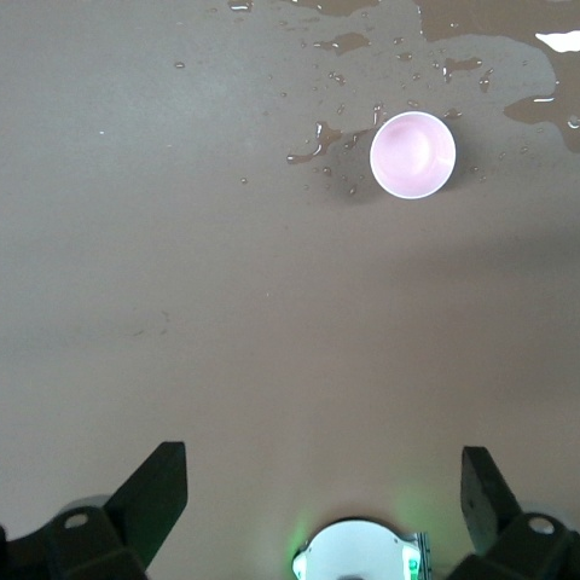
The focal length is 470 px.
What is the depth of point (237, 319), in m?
0.568
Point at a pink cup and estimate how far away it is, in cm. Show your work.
Location: (413, 148)
Opposite edges: (412, 111), (412, 198)
Size in the image = 198 - 111 = 87 px
Real size ≈ 8.3 cm
Depth = focal length × real size / size in the image = 470 × 8.3 / 87 = 44.8 cm
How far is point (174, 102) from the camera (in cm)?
48.5
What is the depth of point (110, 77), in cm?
47.7
